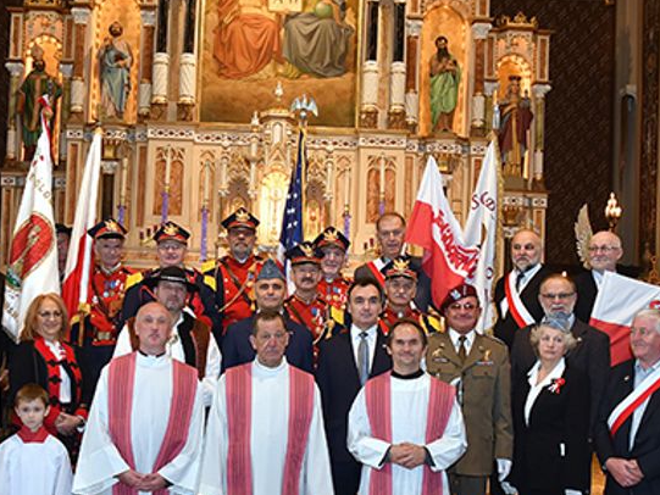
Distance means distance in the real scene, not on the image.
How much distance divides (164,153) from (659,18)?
22.2 feet

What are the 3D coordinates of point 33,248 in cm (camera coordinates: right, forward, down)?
(-185, 741, 0)

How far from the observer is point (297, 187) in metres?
9.65

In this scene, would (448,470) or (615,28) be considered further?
(615,28)

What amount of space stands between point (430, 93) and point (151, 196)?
3766 millimetres

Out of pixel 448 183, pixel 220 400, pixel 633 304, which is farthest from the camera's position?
pixel 448 183

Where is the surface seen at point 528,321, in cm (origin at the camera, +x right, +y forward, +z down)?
(118, 718, 44)

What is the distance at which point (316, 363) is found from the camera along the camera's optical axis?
678 cm

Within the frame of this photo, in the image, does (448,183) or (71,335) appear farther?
(448,183)

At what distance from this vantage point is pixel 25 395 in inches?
223

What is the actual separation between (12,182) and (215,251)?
8.90 ft

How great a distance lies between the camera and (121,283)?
8225mm

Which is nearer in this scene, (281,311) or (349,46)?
(281,311)

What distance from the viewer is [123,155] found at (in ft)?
49.8

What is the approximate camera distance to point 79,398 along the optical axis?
646cm

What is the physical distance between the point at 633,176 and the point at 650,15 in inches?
85.9

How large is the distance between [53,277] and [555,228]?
37.0ft

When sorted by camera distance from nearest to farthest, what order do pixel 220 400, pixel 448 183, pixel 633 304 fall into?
pixel 220 400 → pixel 633 304 → pixel 448 183

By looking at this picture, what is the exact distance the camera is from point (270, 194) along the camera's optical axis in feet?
48.1

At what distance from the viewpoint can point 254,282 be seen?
7.19 meters

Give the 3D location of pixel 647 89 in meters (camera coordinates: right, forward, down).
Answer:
(4.29, 16.46, -2.13)

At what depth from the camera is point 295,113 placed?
46.7 ft

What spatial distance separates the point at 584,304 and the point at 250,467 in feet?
8.23
